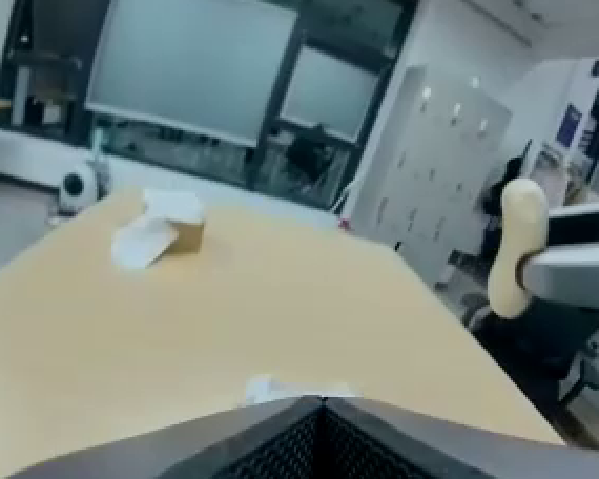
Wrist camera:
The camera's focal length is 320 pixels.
How far off is the soap at (524, 246) from whoever took this picture (centimetres)? Round it. Write numbers in words.
fifteen centimetres
Tell me if the point at (257, 206) is nearer to the camera than 600 centimetres. Answer yes or no.
yes
More than 50 centimetres between the camera and the point at (36, 391)? Answer yes or no.
no
I need the depth offset of the point at (545, 64) relative to the point at (257, 261), please. (in centimetres) Round it. Write numbers in words.
one hundred seventy centimetres
